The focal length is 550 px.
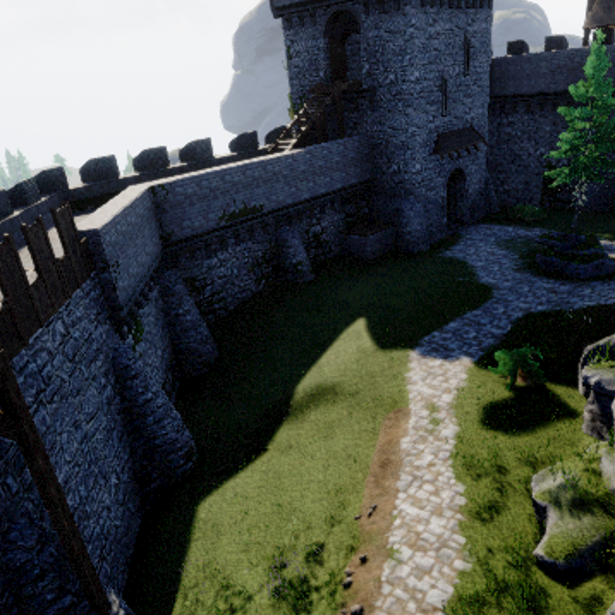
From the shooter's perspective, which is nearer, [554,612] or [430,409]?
[554,612]

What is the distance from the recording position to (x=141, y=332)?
858 inches

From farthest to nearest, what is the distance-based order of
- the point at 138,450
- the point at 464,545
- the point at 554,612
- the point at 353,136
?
1. the point at 353,136
2. the point at 138,450
3. the point at 464,545
4. the point at 554,612

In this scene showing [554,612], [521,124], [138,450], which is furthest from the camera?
[521,124]

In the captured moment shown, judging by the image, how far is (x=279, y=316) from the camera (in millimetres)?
28422

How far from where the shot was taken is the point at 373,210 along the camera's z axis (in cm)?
3741

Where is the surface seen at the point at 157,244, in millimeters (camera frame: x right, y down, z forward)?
(-6452, -2520, 24528)

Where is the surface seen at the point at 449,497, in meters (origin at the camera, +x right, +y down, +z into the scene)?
(3.70, 4.98, 13.67)

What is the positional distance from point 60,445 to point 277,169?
67.8ft

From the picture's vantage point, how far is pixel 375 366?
2178cm

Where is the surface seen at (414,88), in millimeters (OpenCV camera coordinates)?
(6220, -12291, 33565)

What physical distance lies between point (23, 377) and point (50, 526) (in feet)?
11.2

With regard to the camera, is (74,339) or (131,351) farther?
(131,351)

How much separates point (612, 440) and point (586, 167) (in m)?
24.4

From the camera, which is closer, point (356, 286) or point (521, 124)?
point (356, 286)

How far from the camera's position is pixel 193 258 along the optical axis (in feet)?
90.5

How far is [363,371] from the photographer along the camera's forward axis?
2171cm

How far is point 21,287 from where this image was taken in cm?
1279

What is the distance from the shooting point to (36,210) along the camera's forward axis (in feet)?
75.7

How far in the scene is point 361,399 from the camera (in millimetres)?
20320

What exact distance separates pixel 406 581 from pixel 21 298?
10.7m

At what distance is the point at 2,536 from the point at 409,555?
8.53 m

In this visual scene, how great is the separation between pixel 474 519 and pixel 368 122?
28553 millimetres
